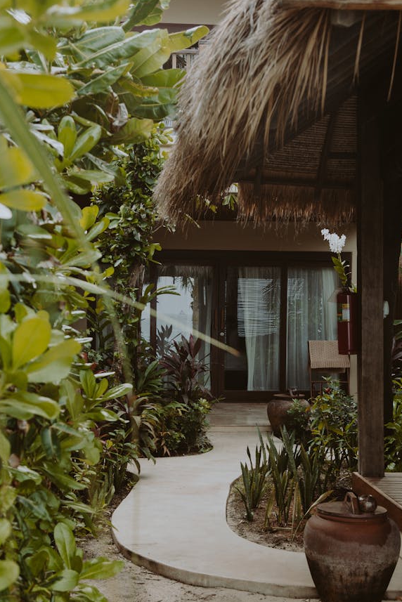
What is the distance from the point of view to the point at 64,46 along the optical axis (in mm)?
1097

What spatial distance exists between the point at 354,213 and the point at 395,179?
3.65ft

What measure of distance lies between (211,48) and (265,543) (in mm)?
2771

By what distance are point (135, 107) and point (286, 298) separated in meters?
8.87

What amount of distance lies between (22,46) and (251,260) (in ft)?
32.1

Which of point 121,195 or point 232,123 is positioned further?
point 121,195

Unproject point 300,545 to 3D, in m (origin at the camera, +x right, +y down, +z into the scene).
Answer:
(0.60, 1.47, 3.86)

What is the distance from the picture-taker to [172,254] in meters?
9.88

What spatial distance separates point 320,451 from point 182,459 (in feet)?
6.07

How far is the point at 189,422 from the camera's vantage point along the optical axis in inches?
263

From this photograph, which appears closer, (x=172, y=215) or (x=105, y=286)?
(x=105, y=286)

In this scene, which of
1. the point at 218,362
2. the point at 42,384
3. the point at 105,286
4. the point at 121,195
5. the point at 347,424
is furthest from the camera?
the point at 218,362

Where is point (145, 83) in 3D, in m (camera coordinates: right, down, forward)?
(-0.12, -0.45, 1.37)

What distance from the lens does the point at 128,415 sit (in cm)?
554

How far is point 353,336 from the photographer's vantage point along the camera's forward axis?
4.00m

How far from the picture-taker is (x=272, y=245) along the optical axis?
10.0 m

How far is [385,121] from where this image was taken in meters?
4.08

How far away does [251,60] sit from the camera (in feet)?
8.47

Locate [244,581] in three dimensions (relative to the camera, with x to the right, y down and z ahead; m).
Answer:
(0.22, 1.40, 3.19)

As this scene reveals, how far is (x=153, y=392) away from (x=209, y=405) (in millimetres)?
1002

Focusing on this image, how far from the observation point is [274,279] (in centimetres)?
1024

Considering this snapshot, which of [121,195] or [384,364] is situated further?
[121,195]

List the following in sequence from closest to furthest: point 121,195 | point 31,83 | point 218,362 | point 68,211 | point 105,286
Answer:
point 68,211
point 31,83
point 105,286
point 121,195
point 218,362
